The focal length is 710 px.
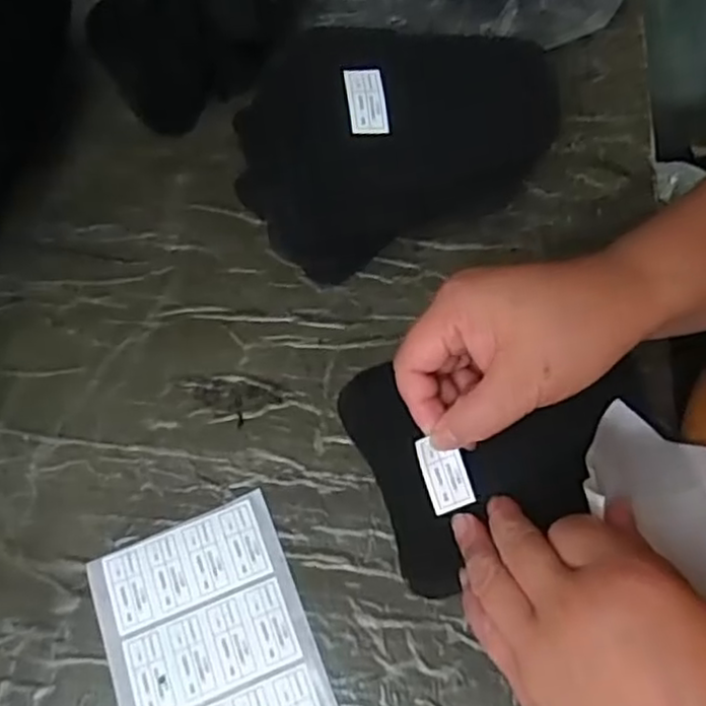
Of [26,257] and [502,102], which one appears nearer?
[502,102]

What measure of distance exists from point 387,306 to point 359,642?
185mm

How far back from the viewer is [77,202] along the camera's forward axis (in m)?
0.470

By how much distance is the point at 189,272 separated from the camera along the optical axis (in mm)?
440

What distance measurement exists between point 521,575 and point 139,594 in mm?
192

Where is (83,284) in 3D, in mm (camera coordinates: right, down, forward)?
(-167, -42, 441)

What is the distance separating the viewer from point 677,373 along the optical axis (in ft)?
1.260

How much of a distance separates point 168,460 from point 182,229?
152 mm

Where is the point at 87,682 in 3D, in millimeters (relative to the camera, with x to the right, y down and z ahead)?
(-127, 158, 341)

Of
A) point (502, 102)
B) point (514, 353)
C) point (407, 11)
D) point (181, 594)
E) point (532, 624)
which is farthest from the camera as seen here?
point (407, 11)

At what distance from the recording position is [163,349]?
0.418m

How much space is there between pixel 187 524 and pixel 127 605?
4.7 cm

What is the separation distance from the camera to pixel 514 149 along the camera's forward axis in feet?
1.319

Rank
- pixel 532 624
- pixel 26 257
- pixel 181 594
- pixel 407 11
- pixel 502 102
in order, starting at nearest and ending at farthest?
pixel 532 624, pixel 181 594, pixel 502 102, pixel 26 257, pixel 407 11

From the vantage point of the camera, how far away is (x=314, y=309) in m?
0.425

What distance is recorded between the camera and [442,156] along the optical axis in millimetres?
395

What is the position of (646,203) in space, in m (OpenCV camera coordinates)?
(0.181, -0.092, 0.439)

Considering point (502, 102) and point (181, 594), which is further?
point (502, 102)

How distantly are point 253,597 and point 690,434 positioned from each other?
0.232 meters

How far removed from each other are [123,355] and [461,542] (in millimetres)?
222

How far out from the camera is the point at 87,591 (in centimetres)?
36.0

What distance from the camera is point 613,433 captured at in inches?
13.79
